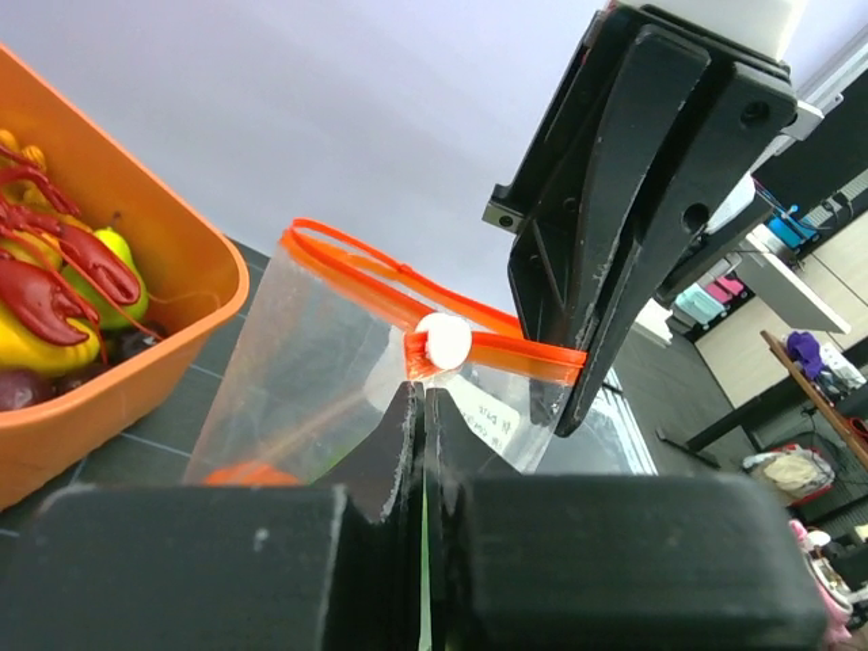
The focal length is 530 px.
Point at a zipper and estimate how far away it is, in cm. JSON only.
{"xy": [522, 356], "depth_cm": 16.7}
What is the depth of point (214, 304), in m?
0.466
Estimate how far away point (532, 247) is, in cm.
21.3
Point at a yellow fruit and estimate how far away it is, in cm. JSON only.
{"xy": [34, 346], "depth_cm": 39.6}
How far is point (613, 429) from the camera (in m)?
1.039
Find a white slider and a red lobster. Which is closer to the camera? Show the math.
White slider: pixel (442, 342), depth ≈ 15.5 cm
Red lobster: pixel (54, 280), depth ≈ 40.7 cm
Depths: 15.5 < 40.7
Closer: white slider
